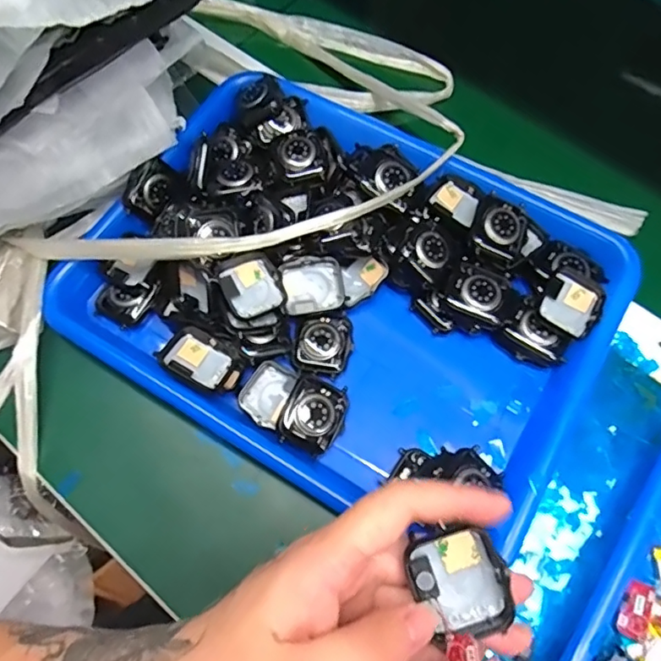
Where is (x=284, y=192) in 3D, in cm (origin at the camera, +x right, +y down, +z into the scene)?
(-3.2, -9.6, 37.4)

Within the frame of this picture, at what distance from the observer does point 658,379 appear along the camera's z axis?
1.159 ft

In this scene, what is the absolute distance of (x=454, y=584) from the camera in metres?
0.225

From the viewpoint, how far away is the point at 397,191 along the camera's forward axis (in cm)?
35.9

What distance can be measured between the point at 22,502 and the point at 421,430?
27.11 inches

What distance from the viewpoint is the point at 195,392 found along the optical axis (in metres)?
0.338

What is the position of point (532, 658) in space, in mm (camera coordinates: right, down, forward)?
(110, 178, 292)

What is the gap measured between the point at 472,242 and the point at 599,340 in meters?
0.100

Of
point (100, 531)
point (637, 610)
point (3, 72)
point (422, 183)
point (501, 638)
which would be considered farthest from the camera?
point (422, 183)

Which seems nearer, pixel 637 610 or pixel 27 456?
pixel 637 610

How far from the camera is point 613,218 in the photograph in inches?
15.59

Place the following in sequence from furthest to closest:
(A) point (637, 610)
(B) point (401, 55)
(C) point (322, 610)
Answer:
1. (B) point (401, 55)
2. (A) point (637, 610)
3. (C) point (322, 610)

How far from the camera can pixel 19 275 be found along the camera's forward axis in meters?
0.356

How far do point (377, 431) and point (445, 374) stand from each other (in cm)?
5.9

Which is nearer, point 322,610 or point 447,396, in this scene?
point 322,610

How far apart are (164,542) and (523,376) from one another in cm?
24.5

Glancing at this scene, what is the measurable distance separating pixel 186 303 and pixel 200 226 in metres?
0.054

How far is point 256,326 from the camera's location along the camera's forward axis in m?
0.339

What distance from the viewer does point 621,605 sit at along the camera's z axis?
0.954 feet

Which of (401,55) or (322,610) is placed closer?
(322,610)

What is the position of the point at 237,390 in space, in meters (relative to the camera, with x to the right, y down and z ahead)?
(-0.059, 0.038, 0.340)

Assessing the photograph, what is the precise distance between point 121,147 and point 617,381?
35.8cm

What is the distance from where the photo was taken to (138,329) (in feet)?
1.203
